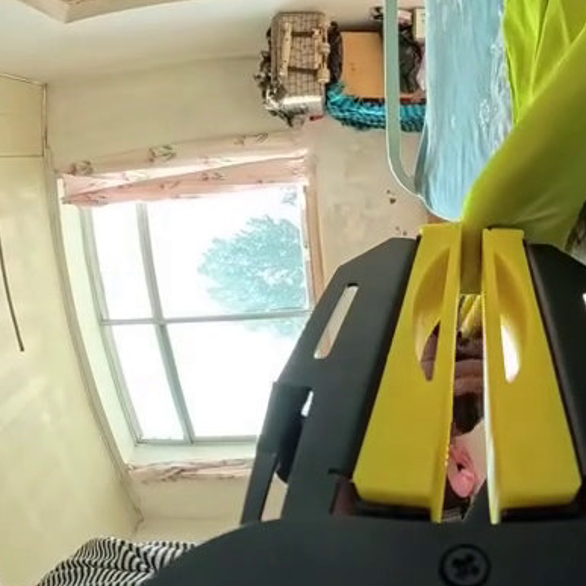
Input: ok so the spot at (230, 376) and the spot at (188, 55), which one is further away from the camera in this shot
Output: The spot at (230, 376), it's more distant.
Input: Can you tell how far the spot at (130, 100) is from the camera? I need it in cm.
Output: About 363 centimeters.
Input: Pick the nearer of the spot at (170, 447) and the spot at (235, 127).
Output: The closer one is the spot at (235, 127).
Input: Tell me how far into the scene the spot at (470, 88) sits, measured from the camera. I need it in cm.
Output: 69 centimeters or so.
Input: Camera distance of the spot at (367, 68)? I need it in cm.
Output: About 263 centimeters from the camera.
